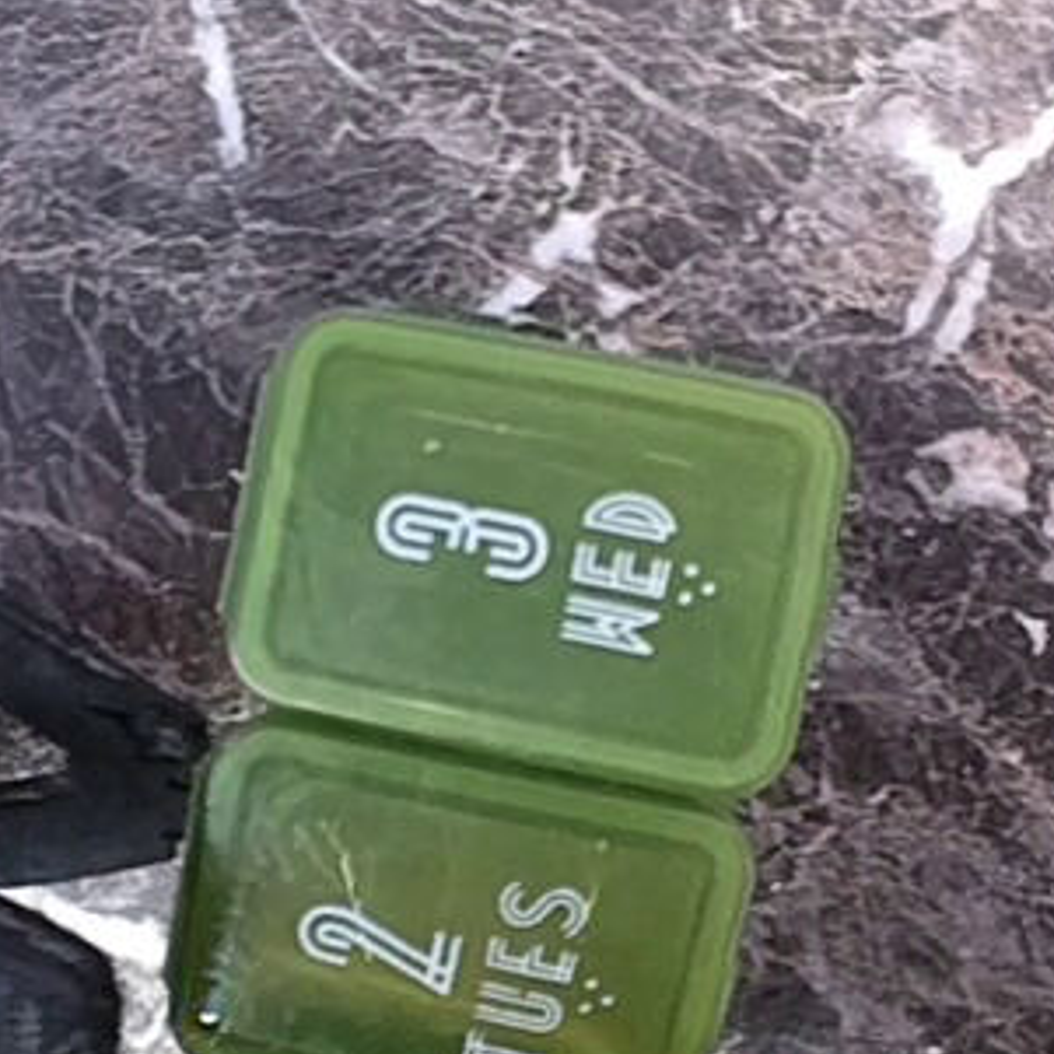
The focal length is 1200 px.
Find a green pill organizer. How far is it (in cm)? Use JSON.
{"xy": [418, 933], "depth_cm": 8.2}
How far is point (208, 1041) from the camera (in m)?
0.086
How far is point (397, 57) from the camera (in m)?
0.182
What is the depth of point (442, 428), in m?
0.081
